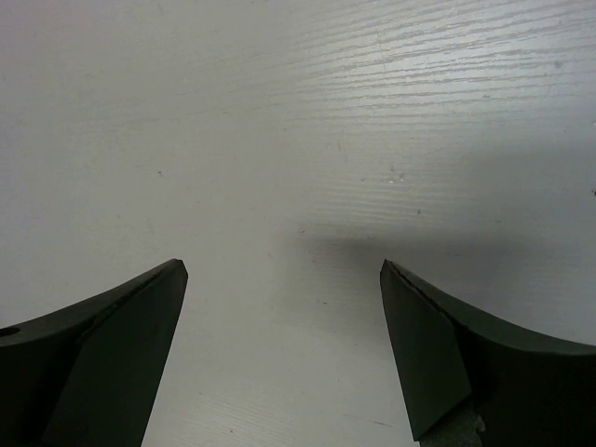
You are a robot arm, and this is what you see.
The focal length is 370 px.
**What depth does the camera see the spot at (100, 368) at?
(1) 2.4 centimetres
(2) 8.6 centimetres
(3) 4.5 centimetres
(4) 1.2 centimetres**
(2)

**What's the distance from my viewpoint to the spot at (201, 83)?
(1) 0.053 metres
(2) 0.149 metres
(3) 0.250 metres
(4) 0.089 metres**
(3)

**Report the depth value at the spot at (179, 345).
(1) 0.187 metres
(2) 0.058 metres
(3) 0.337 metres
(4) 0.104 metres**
(3)

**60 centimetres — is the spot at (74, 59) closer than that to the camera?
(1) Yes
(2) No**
(1)

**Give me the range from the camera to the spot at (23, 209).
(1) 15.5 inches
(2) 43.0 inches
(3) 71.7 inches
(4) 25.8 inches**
(1)

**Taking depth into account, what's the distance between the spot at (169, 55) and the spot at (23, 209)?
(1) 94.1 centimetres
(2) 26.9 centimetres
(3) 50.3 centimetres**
(2)

